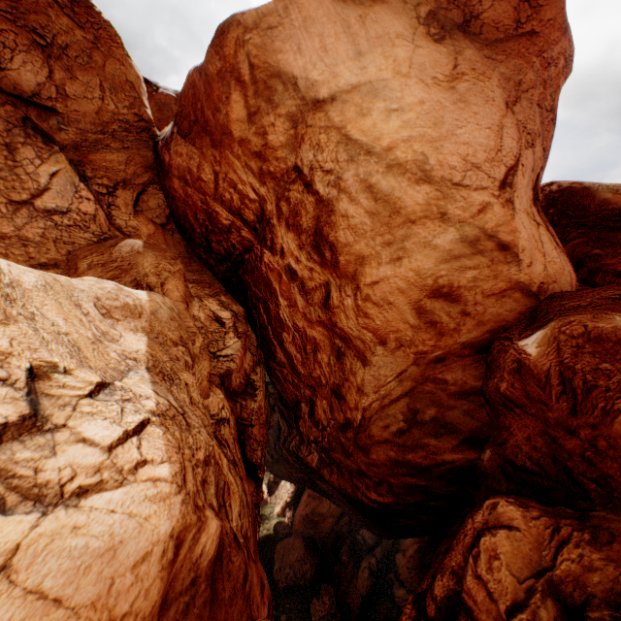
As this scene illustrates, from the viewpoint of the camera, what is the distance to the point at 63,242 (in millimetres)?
12594

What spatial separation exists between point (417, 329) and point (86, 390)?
9.75 meters

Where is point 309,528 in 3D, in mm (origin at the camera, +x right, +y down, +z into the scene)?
(-125, 18701, 26656)

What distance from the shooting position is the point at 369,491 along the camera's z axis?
14.3 meters

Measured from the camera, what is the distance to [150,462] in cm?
515

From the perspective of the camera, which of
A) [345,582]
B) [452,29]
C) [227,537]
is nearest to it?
[227,537]

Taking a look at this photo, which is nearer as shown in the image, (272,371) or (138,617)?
(138,617)

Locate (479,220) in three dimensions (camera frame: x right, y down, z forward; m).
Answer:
(5.86, -3.11, 10.75)

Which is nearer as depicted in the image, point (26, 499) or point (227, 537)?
point (26, 499)

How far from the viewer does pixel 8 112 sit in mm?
12203

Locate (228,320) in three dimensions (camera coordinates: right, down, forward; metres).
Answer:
(-3.80, 0.47, 14.38)

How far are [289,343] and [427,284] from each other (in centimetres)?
679

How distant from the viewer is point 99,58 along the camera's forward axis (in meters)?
16.8

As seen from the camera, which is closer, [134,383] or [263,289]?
[134,383]

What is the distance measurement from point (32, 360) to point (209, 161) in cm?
1215

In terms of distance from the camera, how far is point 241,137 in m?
12.5

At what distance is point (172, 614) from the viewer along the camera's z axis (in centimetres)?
475

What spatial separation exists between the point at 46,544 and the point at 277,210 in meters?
11.8

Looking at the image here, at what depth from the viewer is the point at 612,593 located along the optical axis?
7.12 metres

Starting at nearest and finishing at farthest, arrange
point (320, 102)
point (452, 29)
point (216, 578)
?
point (216, 578) → point (320, 102) → point (452, 29)

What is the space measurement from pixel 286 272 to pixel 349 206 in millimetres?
4068

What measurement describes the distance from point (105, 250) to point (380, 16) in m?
13.3

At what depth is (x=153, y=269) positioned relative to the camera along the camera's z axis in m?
12.4
